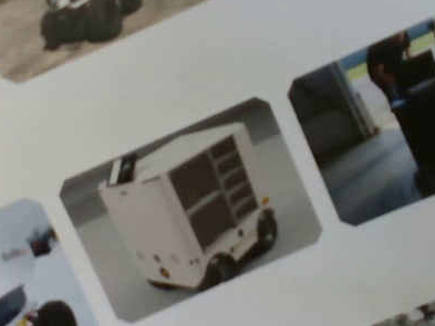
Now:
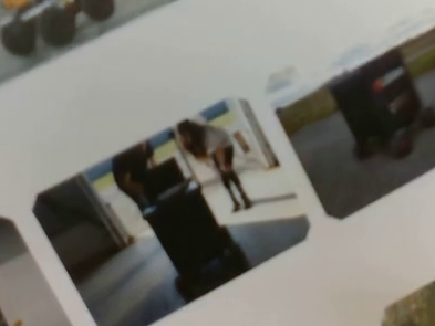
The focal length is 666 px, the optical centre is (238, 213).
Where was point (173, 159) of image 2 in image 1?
[429, 52]
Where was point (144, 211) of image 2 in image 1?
[392, 103]
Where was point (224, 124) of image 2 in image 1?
out of view
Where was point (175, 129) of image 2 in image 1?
out of view
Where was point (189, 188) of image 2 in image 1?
out of view
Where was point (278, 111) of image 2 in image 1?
out of view
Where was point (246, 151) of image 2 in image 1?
out of view
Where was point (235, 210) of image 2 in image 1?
out of view
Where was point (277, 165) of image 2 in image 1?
out of view
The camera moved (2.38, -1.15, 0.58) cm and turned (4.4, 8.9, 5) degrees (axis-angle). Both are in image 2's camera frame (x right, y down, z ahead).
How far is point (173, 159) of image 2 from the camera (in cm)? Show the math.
Same point in image 1: (429, 52)
Lens distortion: small
Without the rotation = (429, 52) rotated by (-4.4, -8.9, -5) degrees = (307, 98)
Parallax in x = 307 − 173 = 134 px
Pixels from centre = 307 − 238 = 69 px
Depth = (focal length × move right − pixels from centre × move ahead) / parallax = (666 × 2.38 − 69 × 0.58) / 134 = (1585.08 − 40.02) / 134 = 1545.06 / 134 = 11.5 cm
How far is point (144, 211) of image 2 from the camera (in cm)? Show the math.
Same point in image 1: (392, 103)
Lens distortion: small
Without the rotation = (392, 103) rotated by (-4.4, -8.9, -5) degrees = (277, 149)
Parallax in x = 277 − 144 = 133 px
Pixels from centre = 277 − 238 = 39 px
Depth = (focal length × move right − pixels from centre × move ahead) / parallax = (666 × 2.38 − 39 × 0.58) / 133 = (1585.08 − 22.62) / 133 = 1562.46 / 133 = 11.7 cm
